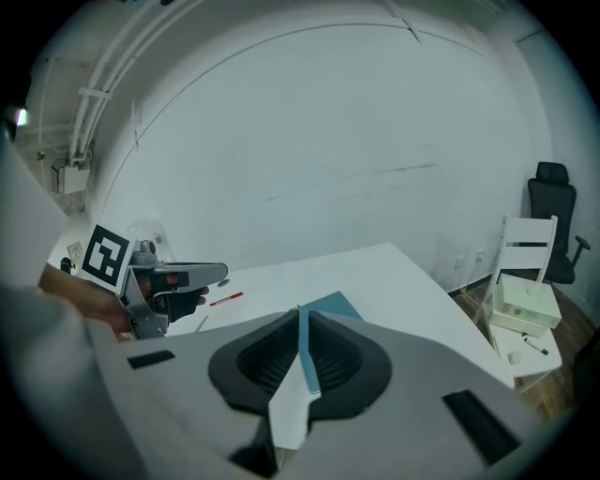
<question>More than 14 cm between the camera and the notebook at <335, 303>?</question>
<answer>yes</answer>
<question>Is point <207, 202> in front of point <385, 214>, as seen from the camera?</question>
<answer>no</answer>
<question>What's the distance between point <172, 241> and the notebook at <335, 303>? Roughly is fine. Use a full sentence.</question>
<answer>Measured in 3D, the distance from point <172, 241> to the notebook at <335, 303> is 145 cm.</answer>
